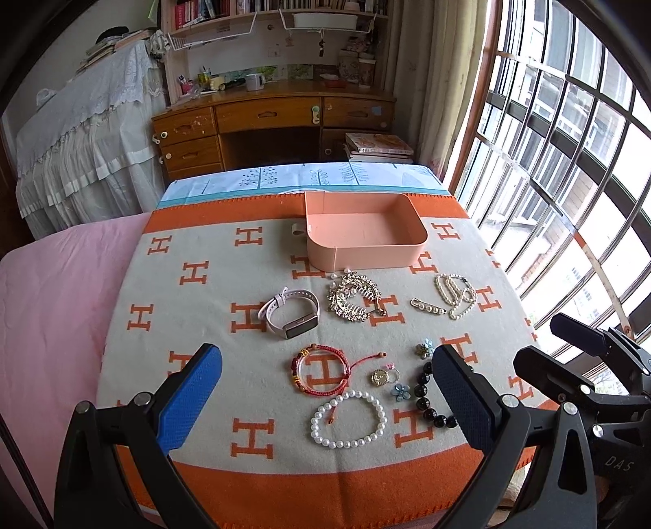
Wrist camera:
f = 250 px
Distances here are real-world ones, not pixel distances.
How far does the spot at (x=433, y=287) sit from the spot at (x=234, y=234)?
I get 0.325 meters.
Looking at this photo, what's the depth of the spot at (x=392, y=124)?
About 1.023 meters.
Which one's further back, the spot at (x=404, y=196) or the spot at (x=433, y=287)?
The spot at (x=404, y=196) sits farther back.
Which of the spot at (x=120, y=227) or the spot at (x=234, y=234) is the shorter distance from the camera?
The spot at (x=234, y=234) is nearer.
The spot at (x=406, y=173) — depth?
The spot at (x=406, y=173) sits about 0.550 meters away.
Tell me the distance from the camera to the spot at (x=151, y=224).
Somewhere near 0.413 meters.
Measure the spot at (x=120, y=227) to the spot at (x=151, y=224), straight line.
~0.349 meters
